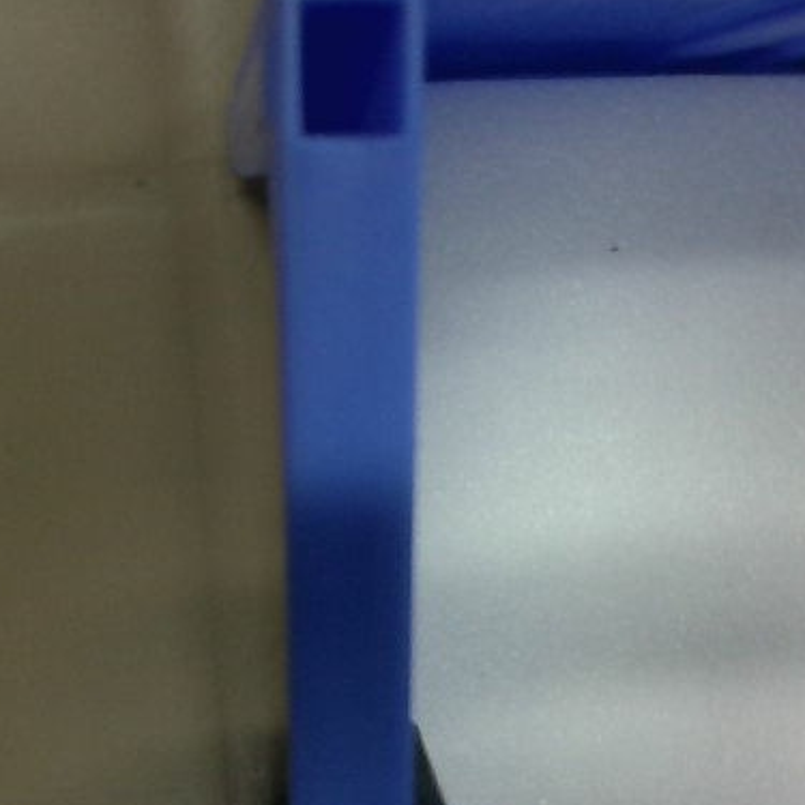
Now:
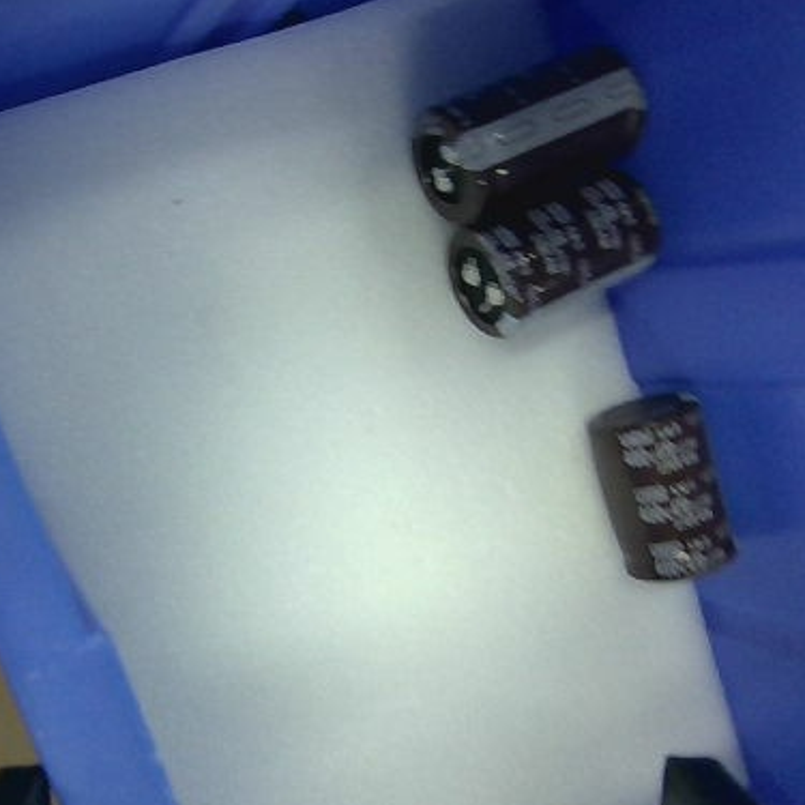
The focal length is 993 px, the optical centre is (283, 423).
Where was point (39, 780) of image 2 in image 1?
on the gripper
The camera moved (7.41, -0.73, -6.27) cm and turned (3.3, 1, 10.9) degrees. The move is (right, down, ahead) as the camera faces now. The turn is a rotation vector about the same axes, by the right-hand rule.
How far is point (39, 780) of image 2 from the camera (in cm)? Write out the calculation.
Match in image 1: it moves with the camera, so can't triangulate
Estimated depth ≈ 13.8 cm
